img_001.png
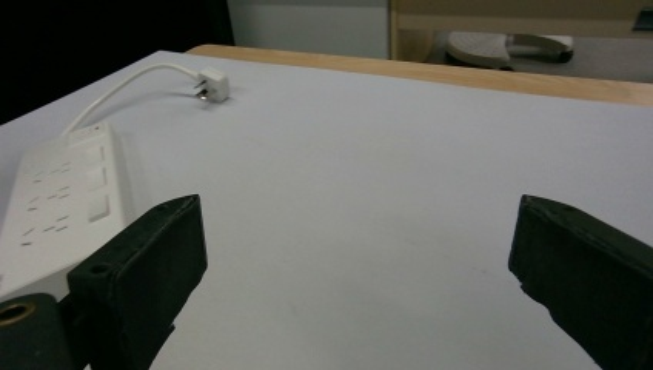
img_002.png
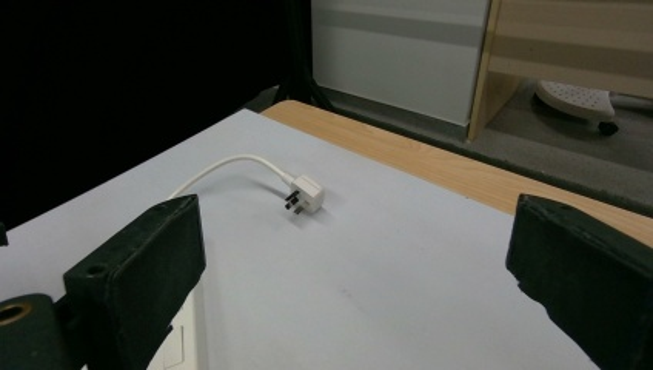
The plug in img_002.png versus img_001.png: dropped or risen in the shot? Dropped
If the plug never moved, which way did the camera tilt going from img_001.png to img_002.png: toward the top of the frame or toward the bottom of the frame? Toward the top of the frame
